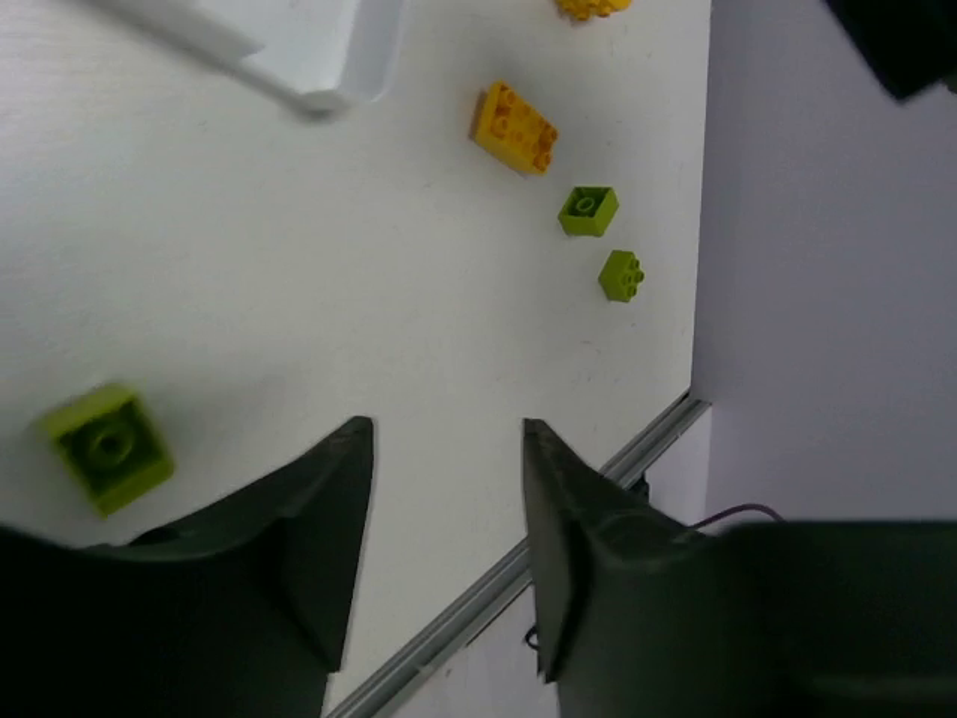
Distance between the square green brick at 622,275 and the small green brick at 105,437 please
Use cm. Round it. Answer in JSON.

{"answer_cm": 39}

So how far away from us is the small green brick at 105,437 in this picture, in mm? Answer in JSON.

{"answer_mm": 216}

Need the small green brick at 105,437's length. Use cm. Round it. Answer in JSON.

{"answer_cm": 4}

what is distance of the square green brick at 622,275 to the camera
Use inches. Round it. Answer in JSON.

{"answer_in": 19}

